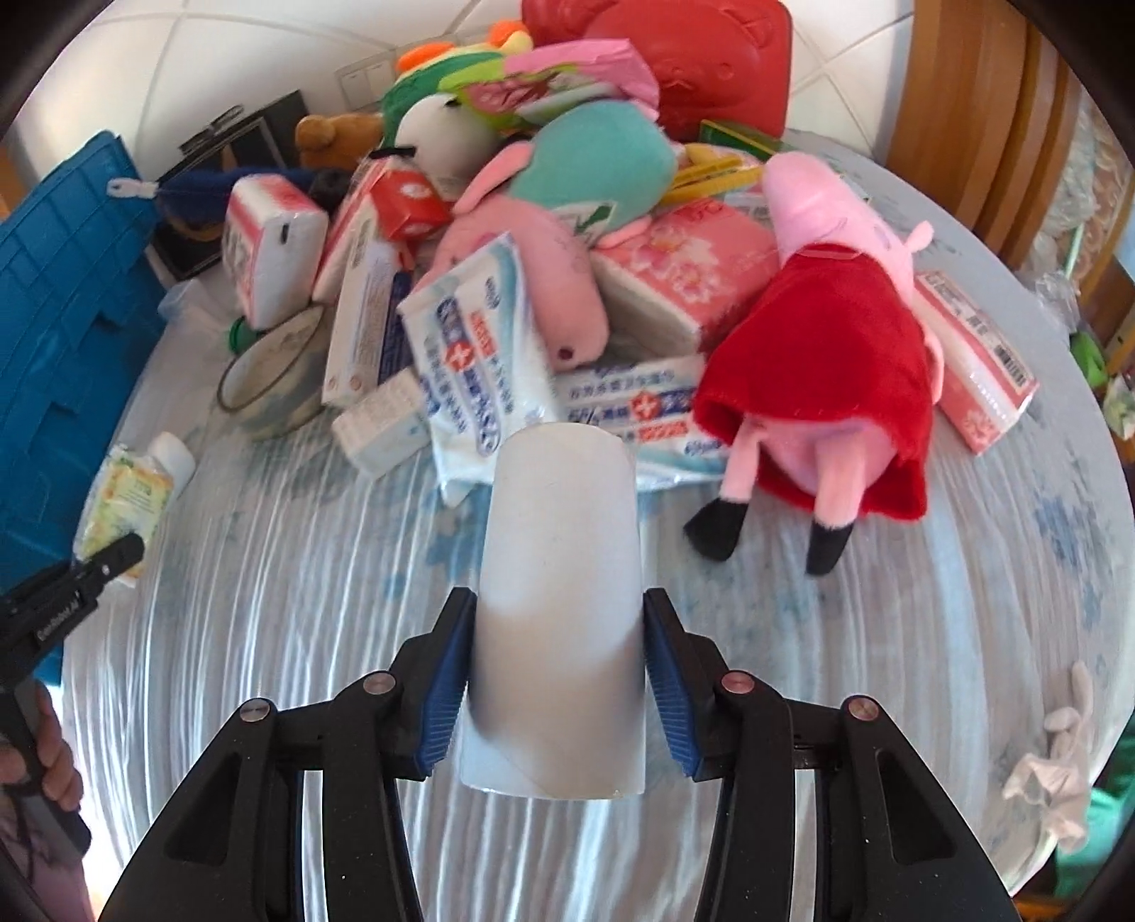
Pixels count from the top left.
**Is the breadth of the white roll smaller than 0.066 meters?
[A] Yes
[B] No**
A

